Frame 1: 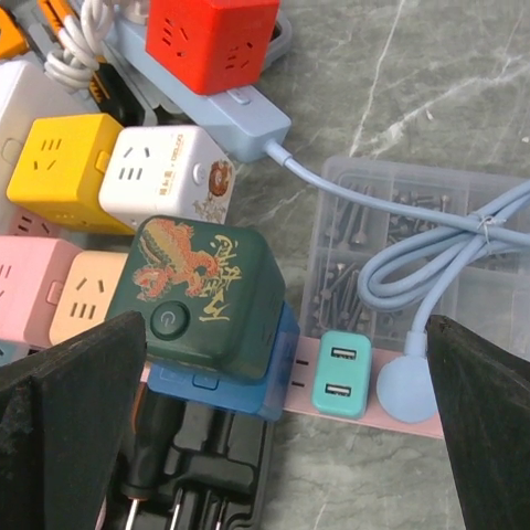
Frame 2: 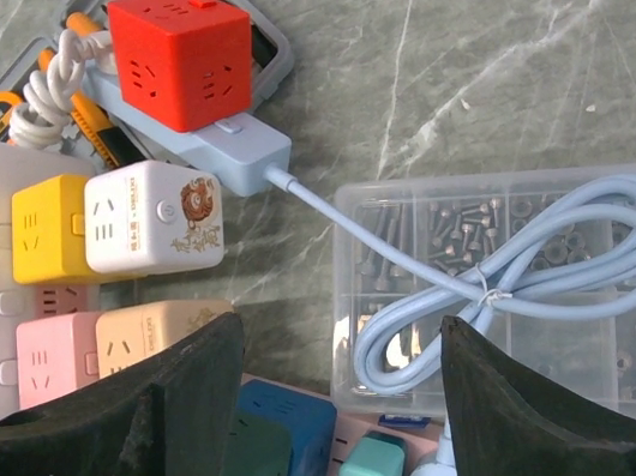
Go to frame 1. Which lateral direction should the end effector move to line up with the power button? Left.
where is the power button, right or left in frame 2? Left.
